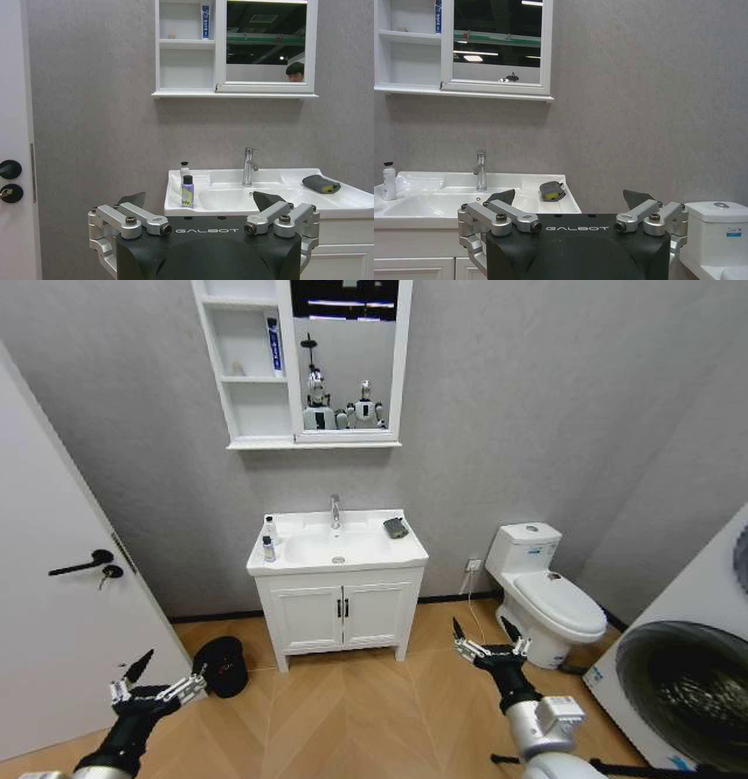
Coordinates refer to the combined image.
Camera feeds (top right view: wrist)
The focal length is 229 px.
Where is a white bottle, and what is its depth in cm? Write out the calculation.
Location: (389, 181)
Endpoints: (390, 161), (390, 200)
Apparent span = 200 - 161 = 39 px
Actual span ≈ 15.6 cm
Distance from the camera = focal length × actual span / apparent span = 229 × 15.6 / 39 = 91.6 cm
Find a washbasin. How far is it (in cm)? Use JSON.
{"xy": [444, 201], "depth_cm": 99.4}
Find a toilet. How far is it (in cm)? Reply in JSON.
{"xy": [713, 236], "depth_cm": 111.5}
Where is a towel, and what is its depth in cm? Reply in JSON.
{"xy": [552, 190], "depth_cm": 97.6}
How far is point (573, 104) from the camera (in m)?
1.162
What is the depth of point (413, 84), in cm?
106.7
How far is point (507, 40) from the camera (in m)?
1.024
